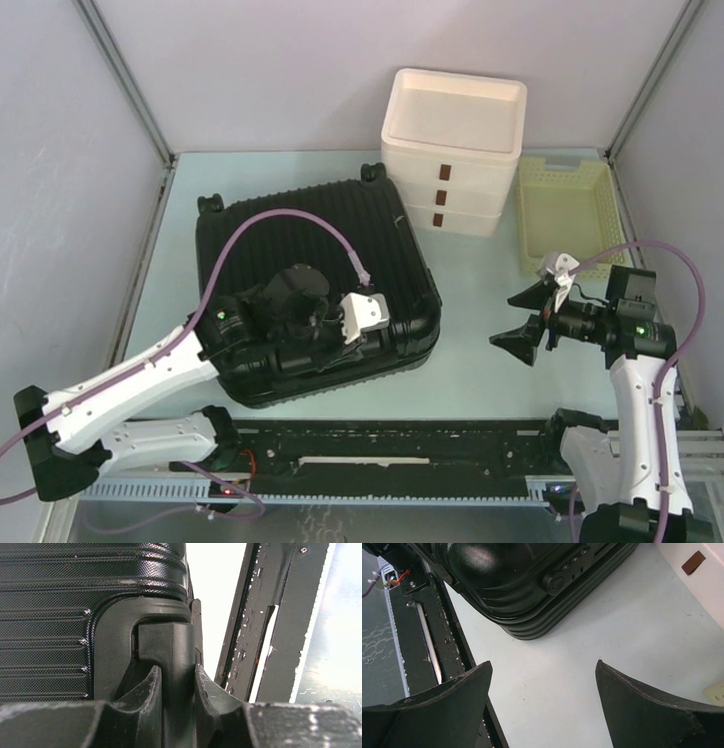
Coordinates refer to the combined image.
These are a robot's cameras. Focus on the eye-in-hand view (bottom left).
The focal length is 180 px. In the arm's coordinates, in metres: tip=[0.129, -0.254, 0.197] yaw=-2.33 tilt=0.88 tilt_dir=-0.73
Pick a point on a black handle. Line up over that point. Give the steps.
Black handle: at (168, 645)
Spot straight below the gripper: (179, 668)
Error right in the picture: about -0.007 m
Error up in the picture: about 0.018 m
Picture right, in the arm's axes = (cos(yaw), sin(yaw)) = (cos(-2.33), sin(-2.33)) = (-0.688, -0.725)
Picture up, in the arm's axes = (-sin(yaw), cos(yaw)) = (0.725, -0.688)
Move = error right * picture right + error up * picture up = -0.007 * (-0.688, -0.725) + 0.018 * (0.725, -0.688) = (0.018, -0.007) m
Target = tip + move = (0.129, -0.254) + (0.018, -0.007) = (0.147, -0.261) m
Length of the move = sqrt(0.018^2 + (-0.007)^2) = 0.019 m
Lined up already (within 0.02 m)? 0.019 < 0.02, so yes
